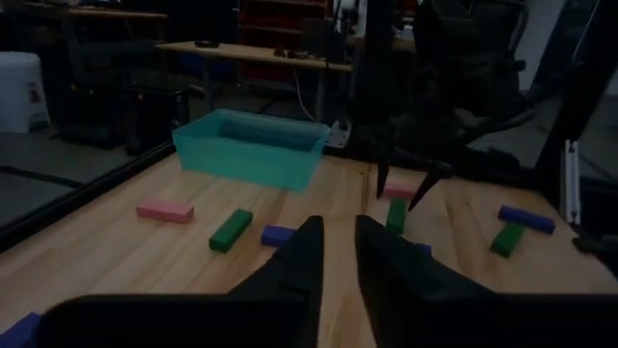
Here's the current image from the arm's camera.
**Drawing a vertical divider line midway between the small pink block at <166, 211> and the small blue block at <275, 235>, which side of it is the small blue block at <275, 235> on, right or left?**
right

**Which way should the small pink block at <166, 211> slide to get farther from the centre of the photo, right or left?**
left

